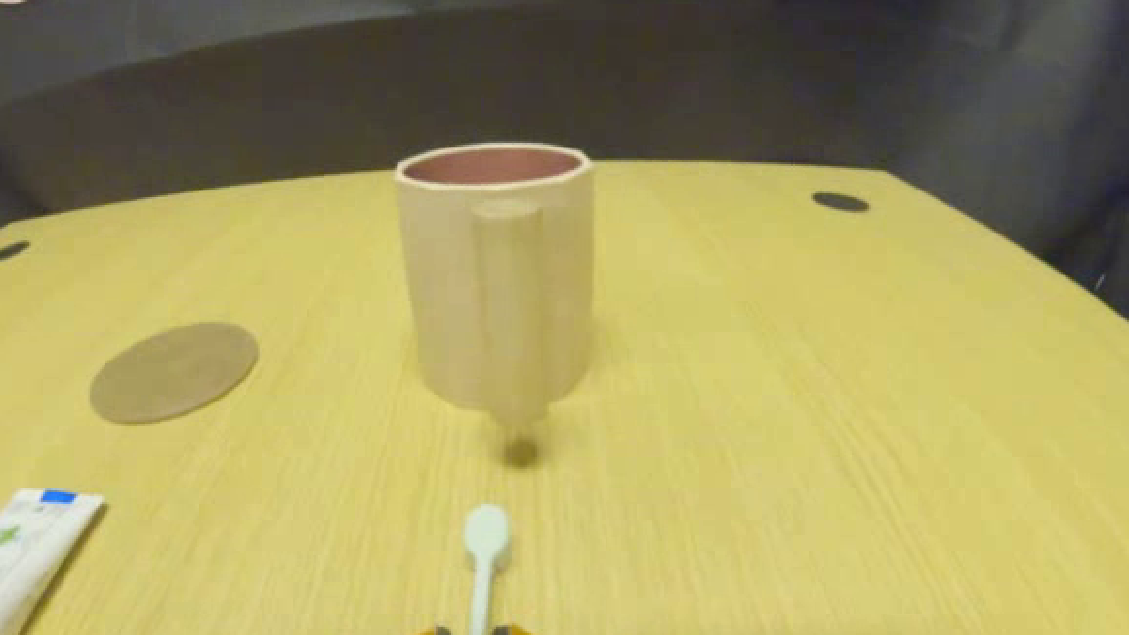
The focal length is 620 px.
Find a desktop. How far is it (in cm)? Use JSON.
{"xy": [891, 465], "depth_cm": 20.3}
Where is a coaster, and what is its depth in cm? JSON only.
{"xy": [174, 372], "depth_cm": 29.8}
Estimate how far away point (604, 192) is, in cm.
50.9
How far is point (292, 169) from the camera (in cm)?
62.6
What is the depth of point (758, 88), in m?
0.536
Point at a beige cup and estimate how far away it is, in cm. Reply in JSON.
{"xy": [495, 274], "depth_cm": 18.4}
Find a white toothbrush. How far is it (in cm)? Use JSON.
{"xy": [481, 561], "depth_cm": 17.8}
